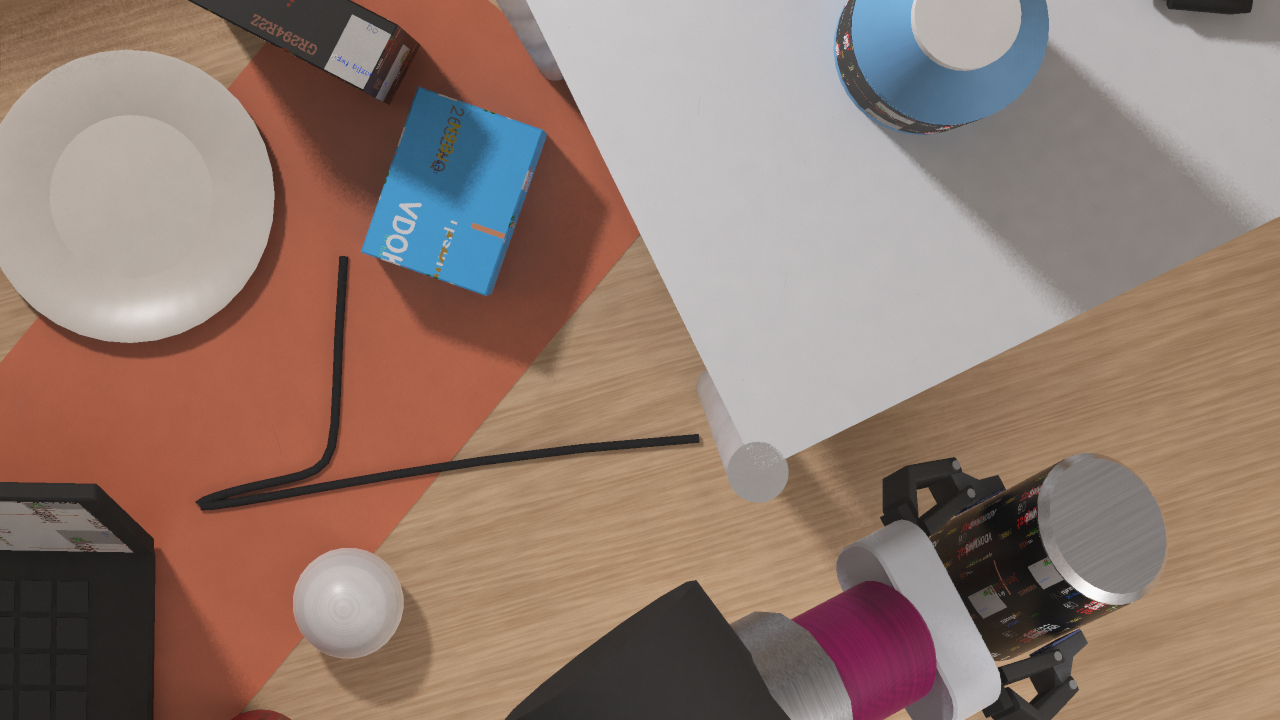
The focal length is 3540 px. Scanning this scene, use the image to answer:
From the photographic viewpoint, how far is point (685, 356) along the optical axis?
6.047 ft

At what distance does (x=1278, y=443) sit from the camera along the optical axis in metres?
1.845

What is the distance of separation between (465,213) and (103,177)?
20.4 centimetres

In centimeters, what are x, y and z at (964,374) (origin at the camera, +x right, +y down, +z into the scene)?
(16.9, 0.8, 184.3)

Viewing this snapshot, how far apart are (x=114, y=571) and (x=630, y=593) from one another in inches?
10.54

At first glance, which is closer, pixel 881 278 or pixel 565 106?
pixel 881 278

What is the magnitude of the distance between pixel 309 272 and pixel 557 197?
0.442 feet

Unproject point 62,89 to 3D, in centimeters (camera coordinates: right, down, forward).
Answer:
(-29.8, -13.9, 182.5)

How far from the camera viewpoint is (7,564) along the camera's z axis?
183.4 cm

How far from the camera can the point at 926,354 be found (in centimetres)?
116.1

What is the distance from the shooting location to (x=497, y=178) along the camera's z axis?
1767 millimetres

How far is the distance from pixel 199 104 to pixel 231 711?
31.6 centimetres

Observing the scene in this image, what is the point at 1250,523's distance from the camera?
184.6cm

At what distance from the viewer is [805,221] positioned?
116.0 cm

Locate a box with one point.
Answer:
[454,191]

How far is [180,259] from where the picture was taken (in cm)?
183.7

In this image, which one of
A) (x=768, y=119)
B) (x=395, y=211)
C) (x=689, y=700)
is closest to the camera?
(x=768, y=119)

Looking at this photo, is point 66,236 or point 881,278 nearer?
point 881,278
